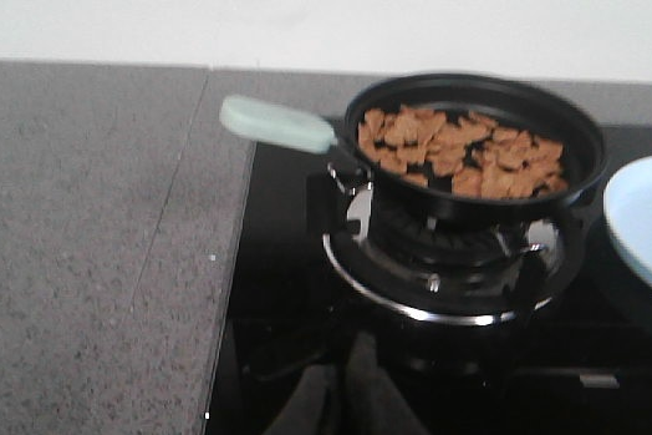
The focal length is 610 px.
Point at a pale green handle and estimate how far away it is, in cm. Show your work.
Position in the image: (253, 119)
Opposite edges: (220, 110), (336, 139)
Size in pixels = √((336 - 220)² + (139 - 110)²) = 120 px
Actual size ≈ 6.5 cm
Distance = focal length · actual size / size in pixels = 610 · 6.5 / 120 = 33.0 cm
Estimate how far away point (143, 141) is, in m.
0.531
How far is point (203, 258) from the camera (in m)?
0.424
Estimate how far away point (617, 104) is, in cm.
62.5
